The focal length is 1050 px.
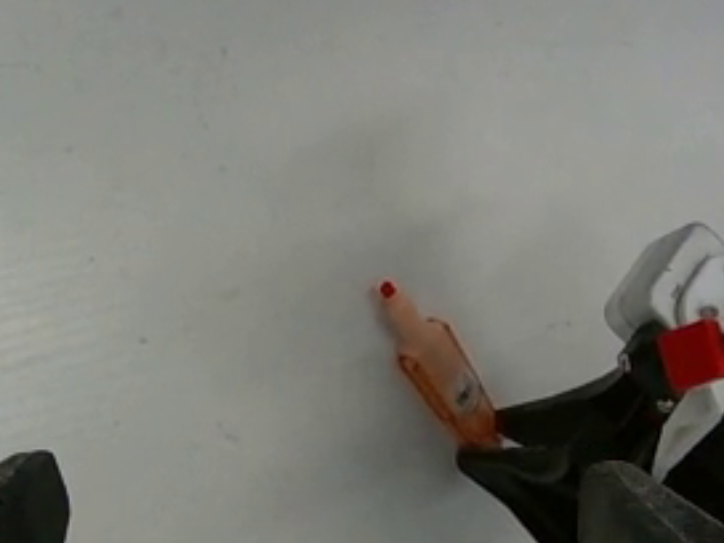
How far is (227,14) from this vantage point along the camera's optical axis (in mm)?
353

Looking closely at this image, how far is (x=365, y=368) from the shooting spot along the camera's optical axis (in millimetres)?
426

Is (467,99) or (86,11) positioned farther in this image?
(467,99)

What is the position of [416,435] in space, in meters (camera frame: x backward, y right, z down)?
(-0.455, 0.024, 0.072)

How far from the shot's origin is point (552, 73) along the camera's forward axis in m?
0.482

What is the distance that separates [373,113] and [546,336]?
0.165 metres

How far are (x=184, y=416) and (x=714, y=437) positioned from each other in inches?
7.66

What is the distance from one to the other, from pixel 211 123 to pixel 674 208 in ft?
1.034

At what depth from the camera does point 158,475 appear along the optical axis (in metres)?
0.361

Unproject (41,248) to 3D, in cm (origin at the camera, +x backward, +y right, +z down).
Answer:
(-31.8, -9.7, -0.7)

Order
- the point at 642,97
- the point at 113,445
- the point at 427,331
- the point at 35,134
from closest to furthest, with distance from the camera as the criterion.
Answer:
the point at 35,134, the point at 113,445, the point at 427,331, the point at 642,97

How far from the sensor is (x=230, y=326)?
374 mm

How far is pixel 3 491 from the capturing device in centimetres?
12.7

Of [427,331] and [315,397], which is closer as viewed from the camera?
[315,397]

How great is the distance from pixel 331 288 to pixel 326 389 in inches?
1.59

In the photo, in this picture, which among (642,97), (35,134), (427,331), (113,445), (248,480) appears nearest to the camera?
(35,134)

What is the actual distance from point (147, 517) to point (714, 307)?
204 millimetres

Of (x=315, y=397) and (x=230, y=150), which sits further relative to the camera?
(x=315, y=397)

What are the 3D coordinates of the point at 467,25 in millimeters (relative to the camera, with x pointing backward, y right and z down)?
(-437, 43, -99)

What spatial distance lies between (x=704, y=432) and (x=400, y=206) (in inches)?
5.83

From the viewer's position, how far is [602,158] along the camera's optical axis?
521mm

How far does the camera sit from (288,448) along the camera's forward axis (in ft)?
1.319

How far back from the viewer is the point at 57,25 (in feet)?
1.021
